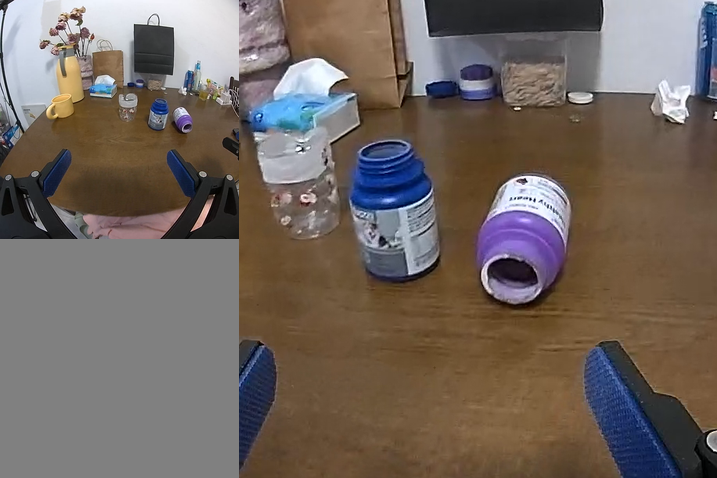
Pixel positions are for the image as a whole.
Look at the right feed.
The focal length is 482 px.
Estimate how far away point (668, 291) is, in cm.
32.6
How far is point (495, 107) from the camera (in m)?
0.74
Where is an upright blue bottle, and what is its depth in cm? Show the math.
Location: (395, 210)
Edges: (352, 216), (435, 205)
Span in the image = sqrt((435 - 352)^2 + (216 - 205)^2) = 84 px
Physical span ≈ 6.2 cm
Distance = focal length * physical span / span in the image = 482 * 6.2 / 84 = 35.6 cm
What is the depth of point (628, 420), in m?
0.09
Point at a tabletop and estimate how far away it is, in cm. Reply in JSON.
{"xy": [713, 248], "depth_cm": 36.3}
